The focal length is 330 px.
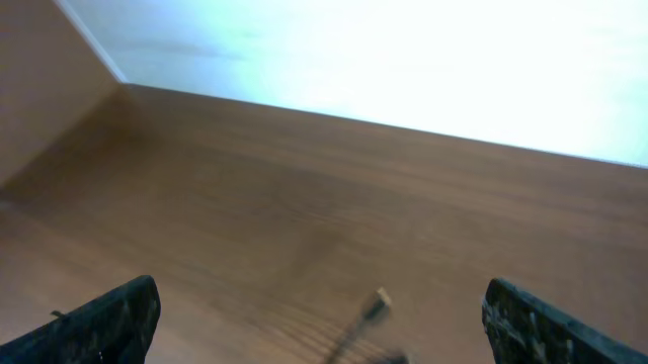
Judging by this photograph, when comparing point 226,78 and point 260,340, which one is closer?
point 260,340

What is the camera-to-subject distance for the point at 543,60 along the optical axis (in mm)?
436

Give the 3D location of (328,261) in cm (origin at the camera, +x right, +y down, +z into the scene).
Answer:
(1.0, 11.9, 48.6)

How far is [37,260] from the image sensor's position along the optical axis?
586mm

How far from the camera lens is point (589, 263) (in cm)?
41.8

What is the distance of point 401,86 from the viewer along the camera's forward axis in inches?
22.10

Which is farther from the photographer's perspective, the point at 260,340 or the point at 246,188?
the point at 246,188

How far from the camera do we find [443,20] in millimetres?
452

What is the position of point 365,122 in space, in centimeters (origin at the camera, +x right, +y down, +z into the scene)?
(8.6, -11.5, 65.6)

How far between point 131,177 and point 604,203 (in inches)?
32.66

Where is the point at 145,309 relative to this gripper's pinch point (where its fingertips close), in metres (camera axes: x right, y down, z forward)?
(-0.048, 0.000, -0.006)

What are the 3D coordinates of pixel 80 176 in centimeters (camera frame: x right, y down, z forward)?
(-52.7, -0.9, 71.3)

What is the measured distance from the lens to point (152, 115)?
80.9 centimetres

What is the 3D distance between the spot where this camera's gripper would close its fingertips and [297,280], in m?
0.397

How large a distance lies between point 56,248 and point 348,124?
59.3 centimetres

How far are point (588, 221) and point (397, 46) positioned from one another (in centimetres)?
37.2

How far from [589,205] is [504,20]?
288 mm

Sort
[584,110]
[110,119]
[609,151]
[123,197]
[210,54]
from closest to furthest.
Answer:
1. [584,110]
2. [609,151]
3. [123,197]
4. [210,54]
5. [110,119]

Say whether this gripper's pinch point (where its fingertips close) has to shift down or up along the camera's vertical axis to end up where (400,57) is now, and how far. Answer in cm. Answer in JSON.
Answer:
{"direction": "up", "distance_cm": 23.1}

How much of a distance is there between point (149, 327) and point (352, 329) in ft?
1.224

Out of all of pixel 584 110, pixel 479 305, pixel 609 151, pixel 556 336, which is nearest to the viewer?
pixel 556 336

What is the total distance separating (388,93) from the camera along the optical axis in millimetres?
584

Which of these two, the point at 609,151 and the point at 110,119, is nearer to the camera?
the point at 609,151

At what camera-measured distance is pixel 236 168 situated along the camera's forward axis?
64.2 cm

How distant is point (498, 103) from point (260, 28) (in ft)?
1.392

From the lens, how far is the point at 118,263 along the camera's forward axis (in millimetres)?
549

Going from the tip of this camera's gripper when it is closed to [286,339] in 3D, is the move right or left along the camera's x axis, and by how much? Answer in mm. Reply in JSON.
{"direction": "left", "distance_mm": 46}
